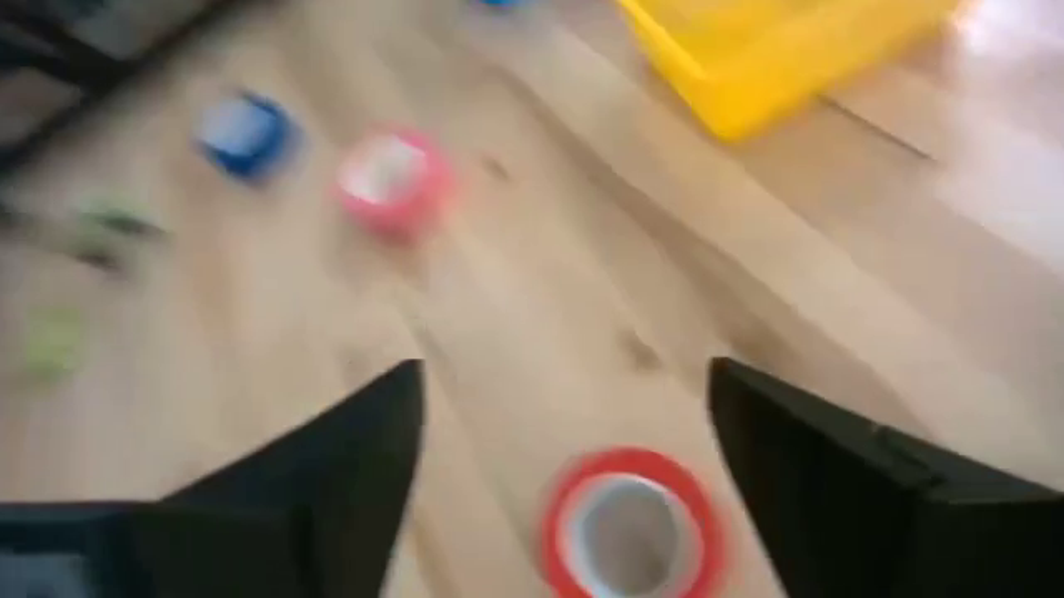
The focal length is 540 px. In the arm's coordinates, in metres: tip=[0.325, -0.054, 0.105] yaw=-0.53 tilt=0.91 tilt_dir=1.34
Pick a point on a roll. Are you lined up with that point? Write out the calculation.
Roll: at (632, 532)
Where the gripper would land if it went straight down: (666, 480)
Gap right in the picture ≈ -0.014 m
Gap up in the picture ≈ -0.018 m
Picture right, in the arm's axes = (cos(yaw), sin(yaw)) = (cos(-0.53), sin(-0.53)) = (0.863, -0.506)
Picture up, in the arm's axes = (-sin(yaw), cos(yaw)) = (0.506, 0.863)
Move = gap right × picture right + gap up × picture up = -0.014 × (0.863, -0.506) + (-0.018) × (0.506, 0.863) = (-0.021, -0.008) m
Target = tip + move = (0.325, -0.054) + (-0.021, -0.008) = (0.304, -0.062) m
Distance to move = √((-0.021)² + (-0.008)²) = 0.022 m
Lined up (within 0.02 m)? 0.022 ≥ 0.02, so no
